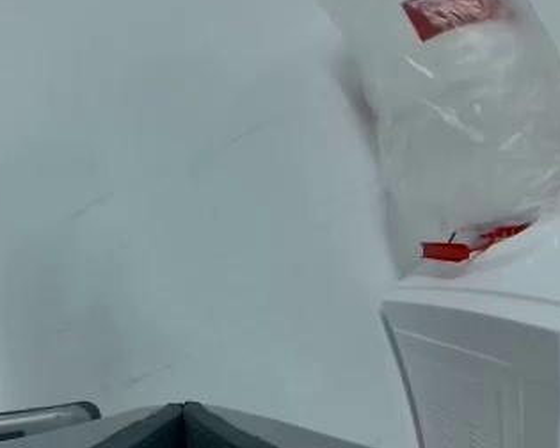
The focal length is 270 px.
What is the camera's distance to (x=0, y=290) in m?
0.288

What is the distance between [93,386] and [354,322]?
0.433m

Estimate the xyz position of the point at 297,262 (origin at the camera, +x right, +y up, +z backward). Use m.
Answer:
(0.027, -0.056, -0.412)

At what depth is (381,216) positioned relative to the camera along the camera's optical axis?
0.452m

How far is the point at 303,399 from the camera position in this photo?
380 millimetres

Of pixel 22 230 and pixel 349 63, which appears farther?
pixel 349 63

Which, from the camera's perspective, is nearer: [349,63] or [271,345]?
[271,345]

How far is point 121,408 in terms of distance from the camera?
30.7 centimetres

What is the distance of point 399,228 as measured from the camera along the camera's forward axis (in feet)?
1.428

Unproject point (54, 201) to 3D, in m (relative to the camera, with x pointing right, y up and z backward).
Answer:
(-0.360, 0.054, -0.342)

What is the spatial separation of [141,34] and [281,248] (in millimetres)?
471

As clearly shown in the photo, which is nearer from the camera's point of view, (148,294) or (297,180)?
(148,294)

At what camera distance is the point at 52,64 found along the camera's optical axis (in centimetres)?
38.2

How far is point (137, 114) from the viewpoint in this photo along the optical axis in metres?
0.399

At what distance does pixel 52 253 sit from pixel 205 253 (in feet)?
0.846

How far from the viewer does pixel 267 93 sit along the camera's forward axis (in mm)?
452

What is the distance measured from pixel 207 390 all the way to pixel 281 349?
131mm

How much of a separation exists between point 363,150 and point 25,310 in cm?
63.1

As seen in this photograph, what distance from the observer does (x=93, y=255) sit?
1.127 feet

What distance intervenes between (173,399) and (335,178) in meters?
0.427

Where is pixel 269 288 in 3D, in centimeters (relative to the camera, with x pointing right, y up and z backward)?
(-1.3, -9.5, -39.7)
